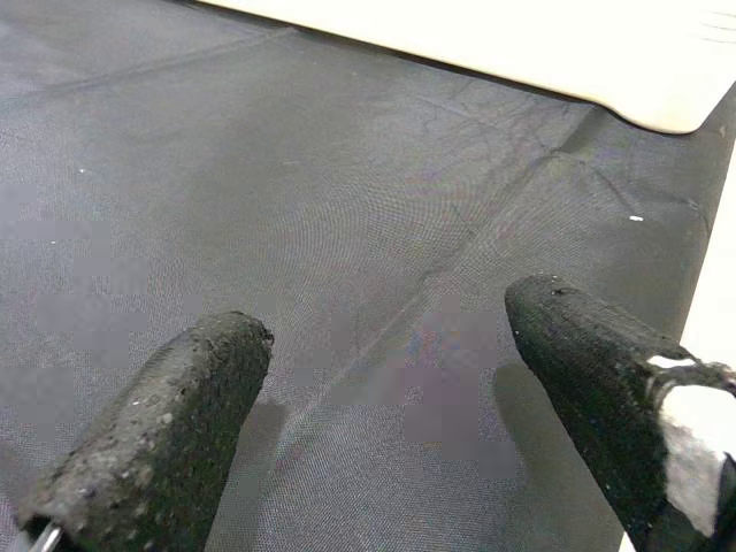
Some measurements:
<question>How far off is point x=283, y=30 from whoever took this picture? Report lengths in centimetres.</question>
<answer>32 centimetres</answer>
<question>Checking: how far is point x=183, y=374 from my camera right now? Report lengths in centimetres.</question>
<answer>7 centimetres</answer>
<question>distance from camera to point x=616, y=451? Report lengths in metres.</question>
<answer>0.07 metres</answer>
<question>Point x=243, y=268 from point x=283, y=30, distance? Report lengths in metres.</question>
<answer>0.23 metres</answer>
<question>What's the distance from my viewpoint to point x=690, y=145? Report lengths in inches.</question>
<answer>10 inches</answer>
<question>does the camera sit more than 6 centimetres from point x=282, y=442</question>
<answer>yep</answer>
